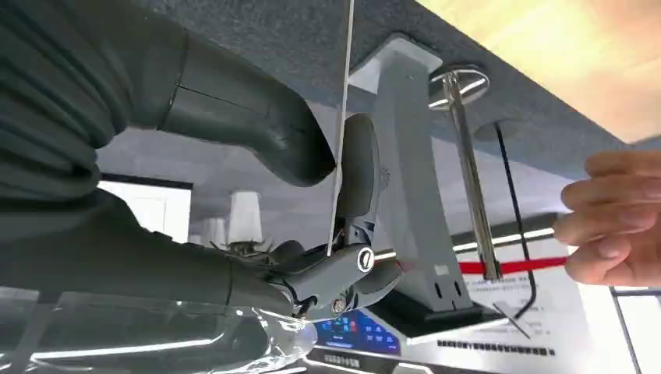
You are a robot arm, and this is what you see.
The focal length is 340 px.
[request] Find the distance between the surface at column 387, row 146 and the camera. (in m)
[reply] It's 1.314 metres away.
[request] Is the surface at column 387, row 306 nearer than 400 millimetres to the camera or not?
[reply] no
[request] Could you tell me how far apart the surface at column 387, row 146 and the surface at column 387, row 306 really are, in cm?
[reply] About 59.4 centimetres.
